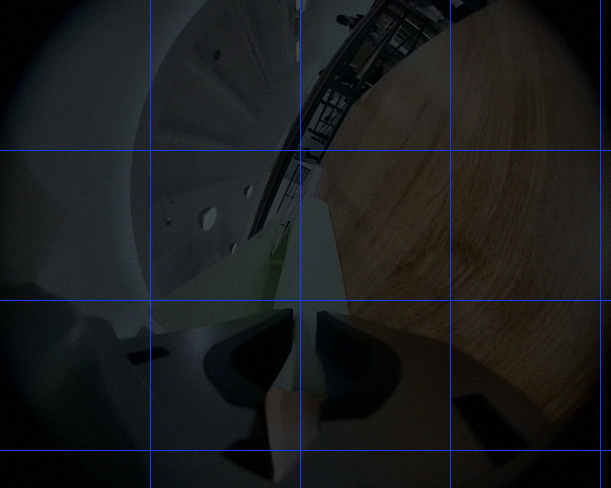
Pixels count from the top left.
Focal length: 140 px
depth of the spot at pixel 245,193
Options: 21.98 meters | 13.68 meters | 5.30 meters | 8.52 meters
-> 5.30 meters
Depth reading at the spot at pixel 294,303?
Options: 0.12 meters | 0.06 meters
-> 0.12 meters
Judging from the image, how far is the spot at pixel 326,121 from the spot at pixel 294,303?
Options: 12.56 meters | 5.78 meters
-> 5.78 meters
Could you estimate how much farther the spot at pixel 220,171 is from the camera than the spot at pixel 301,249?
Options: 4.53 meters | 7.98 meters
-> 4.53 meters
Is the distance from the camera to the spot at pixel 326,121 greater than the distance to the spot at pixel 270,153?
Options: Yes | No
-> No
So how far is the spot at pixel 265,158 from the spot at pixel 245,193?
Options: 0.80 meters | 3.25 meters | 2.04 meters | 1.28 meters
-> 2.04 meters
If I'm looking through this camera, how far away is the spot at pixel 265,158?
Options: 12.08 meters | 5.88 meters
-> 5.88 meters
